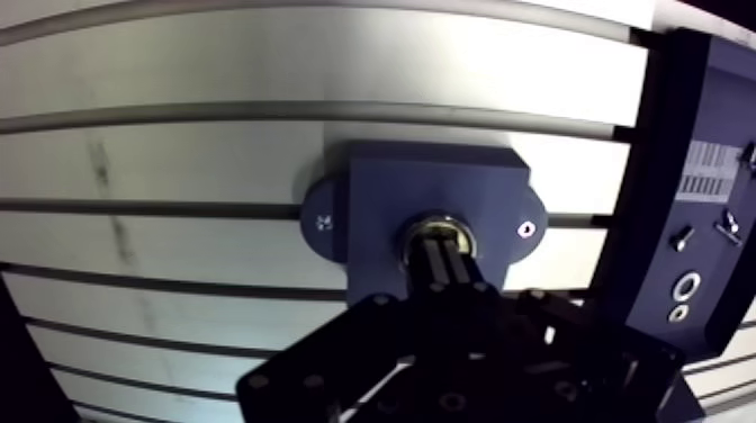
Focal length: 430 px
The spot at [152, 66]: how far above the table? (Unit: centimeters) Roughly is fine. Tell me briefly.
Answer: It's 0 cm up.
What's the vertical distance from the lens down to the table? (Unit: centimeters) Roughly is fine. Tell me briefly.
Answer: It's 18 cm up.
